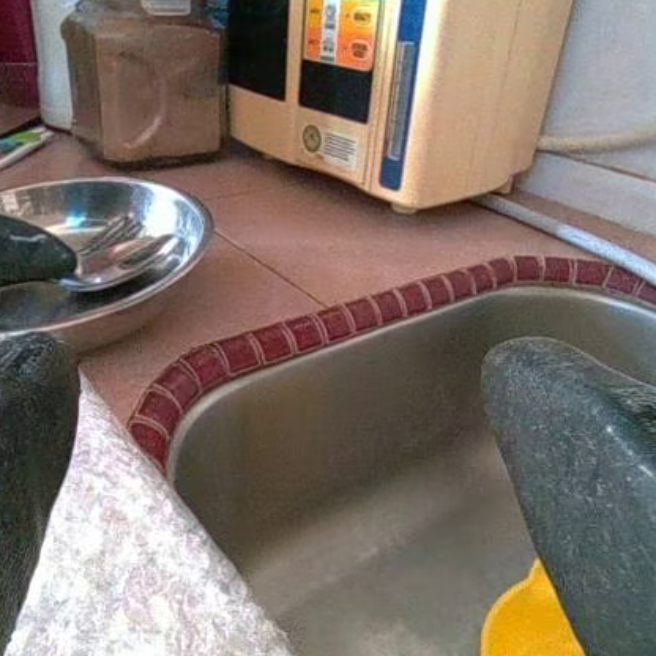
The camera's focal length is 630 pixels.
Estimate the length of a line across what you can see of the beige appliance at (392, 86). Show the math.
Real size ≈ 23.9 cm
Edge pixels: (231, 86), (549, 86)
Size in pixels = 549 − 231 = 318 px
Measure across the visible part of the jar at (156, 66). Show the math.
Real size ≈ 12.4 cm
Edge pixels: (69, 69), (219, 64)
Size in pixels = √((219 − 69)² + (69 − 64)²) = 150 px
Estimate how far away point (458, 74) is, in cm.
36.8
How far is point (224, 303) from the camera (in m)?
0.33
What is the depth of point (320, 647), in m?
0.33
